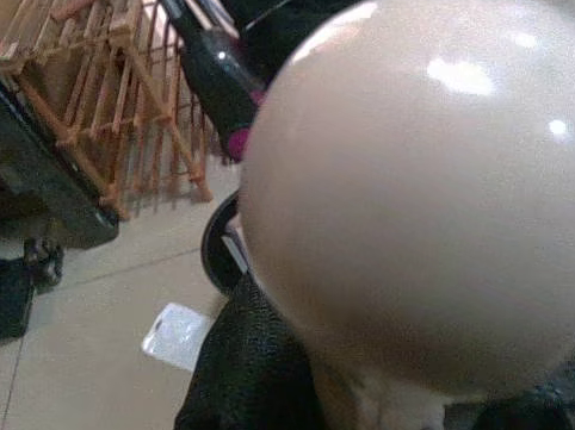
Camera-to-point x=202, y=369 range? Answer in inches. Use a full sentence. Point x=202, y=369 sits 2.9 inches from the camera.
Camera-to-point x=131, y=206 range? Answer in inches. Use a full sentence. Point x=131, y=206 sits 48.0 inches from the camera.
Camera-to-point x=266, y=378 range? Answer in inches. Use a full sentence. Point x=266, y=378 sits 2.5 inches from the camera.
